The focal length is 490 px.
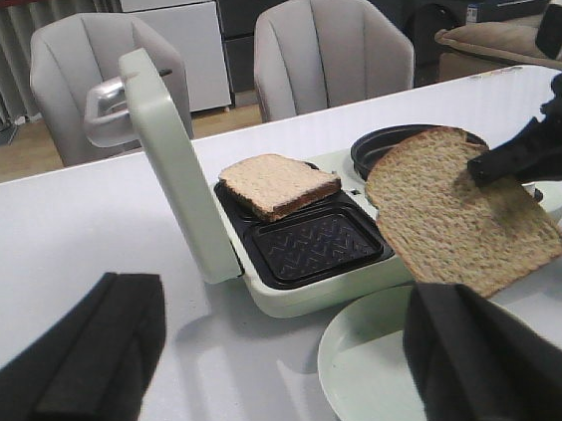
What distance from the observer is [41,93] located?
4.776ft

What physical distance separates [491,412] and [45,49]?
1704 millimetres

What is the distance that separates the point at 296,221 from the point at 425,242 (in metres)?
0.185

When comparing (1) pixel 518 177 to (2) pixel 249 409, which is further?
(2) pixel 249 409

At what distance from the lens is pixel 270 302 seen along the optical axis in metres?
0.428

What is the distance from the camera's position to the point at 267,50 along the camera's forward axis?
1346 mm

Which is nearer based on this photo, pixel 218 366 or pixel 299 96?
pixel 218 366

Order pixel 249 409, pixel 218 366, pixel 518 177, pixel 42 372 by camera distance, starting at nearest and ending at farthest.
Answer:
pixel 42 372, pixel 518 177, pixel 249 409, pixel 218 366

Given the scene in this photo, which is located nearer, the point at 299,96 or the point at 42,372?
the point at 42,372

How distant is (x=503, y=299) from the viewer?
474mm

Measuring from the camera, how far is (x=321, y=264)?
45.9cm

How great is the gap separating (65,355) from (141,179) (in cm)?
75.6

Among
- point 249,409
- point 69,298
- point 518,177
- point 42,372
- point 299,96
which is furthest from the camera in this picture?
point 299,96

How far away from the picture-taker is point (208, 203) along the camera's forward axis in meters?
0.357

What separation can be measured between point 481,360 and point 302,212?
45.5cm

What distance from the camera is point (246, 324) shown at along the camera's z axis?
48.0cm

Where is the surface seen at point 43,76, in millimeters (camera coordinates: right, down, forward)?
(-711, -403, 1470)

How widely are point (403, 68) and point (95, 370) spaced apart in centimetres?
142.4

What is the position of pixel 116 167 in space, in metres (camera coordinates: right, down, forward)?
(-0.289, -0.075, 0.860)

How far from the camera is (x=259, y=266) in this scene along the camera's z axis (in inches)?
18.28

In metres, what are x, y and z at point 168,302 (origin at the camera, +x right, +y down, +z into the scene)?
(-0.119, 0.097, 0.525)

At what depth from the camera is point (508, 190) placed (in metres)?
0.361

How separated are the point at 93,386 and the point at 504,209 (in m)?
0.342
